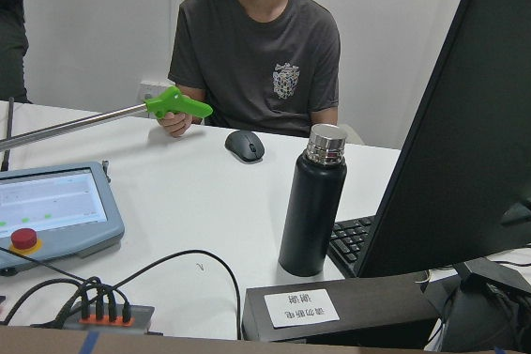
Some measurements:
- In a mirrored copy of this image, which would be further left, the black bottle @ 320,175 or the monitor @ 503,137?
= the monitor
- Which way would a fan aimed from the black bottle @ 320,175 at the monitor push the air, left or right as seen by the camera?
= right
